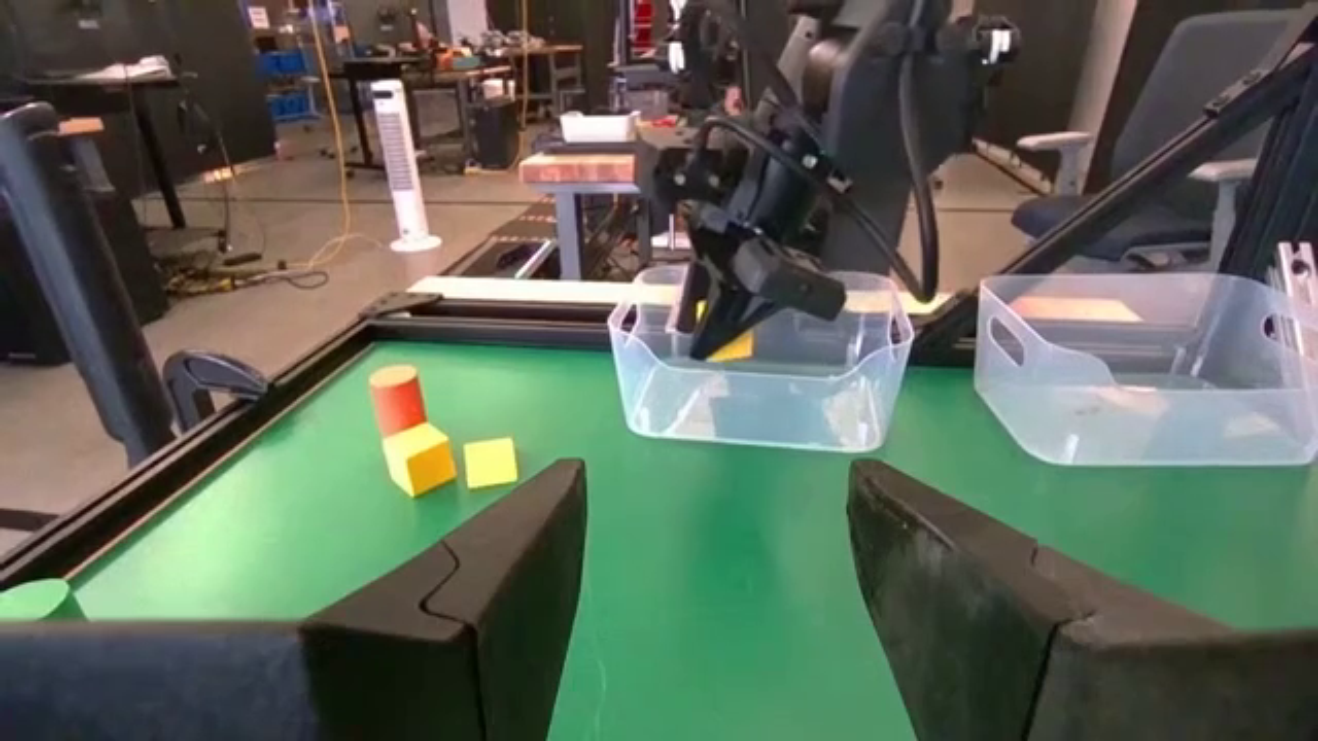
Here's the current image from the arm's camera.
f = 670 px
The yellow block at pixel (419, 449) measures 40 mm across.
